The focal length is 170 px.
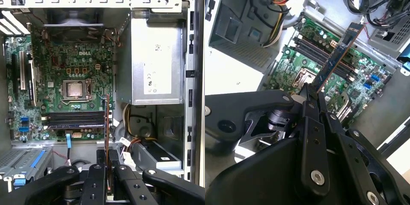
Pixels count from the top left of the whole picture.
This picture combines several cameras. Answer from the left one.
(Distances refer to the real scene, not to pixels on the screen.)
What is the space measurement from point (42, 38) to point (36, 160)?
0.857ft

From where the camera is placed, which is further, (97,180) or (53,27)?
(53,27)

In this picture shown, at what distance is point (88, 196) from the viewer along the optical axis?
80mm

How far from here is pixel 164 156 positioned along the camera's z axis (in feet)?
0.963

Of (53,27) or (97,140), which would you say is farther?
(97,140)

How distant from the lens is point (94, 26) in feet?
0.826

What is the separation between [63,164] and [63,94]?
0.177m

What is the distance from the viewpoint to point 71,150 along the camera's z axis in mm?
419

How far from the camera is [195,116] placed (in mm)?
260

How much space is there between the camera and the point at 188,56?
0.834ft

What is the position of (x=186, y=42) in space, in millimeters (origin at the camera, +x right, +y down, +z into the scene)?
(121, -87, 251)

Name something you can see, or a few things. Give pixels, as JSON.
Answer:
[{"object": "ram", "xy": [107, 116]}]

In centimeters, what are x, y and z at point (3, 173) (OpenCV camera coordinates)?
(-16.4, 11.7, 26.6)

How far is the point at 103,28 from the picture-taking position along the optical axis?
0.263 meters

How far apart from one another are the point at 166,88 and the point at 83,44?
0.221m

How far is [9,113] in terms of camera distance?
0.375 m

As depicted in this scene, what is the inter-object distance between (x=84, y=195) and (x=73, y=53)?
351mm

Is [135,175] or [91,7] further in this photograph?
[91,7]
